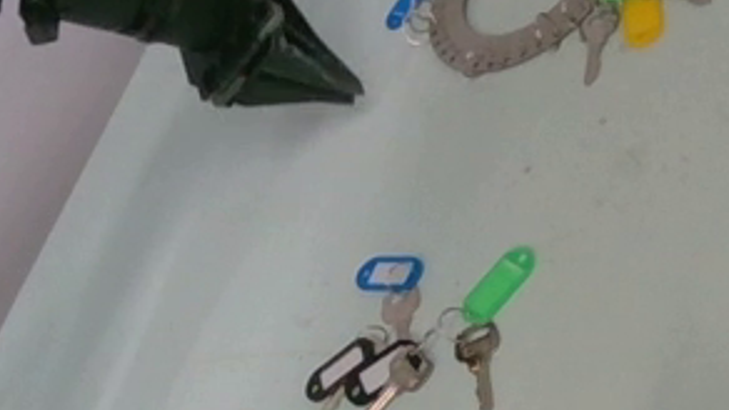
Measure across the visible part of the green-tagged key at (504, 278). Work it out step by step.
Real size ≈ 4.9 cm
Endpoints: (467, 320), (530, 250)
Apparent size = √((530 - 467)² + (320 - 250)²) = 94 px
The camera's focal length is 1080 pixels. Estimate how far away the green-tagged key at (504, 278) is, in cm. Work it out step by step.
Distance from the camera = focal length · real size / apparent size = 1080 · 4.9 / 94 = 56.3 cm
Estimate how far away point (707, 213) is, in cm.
49.6
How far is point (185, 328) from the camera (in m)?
0.717
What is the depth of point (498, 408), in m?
0.515
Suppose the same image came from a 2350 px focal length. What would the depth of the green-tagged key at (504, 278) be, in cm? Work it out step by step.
Distance from the camera = focal length · real size / apparent size = 2350 · 4.9 / 94 = 122.5 cm
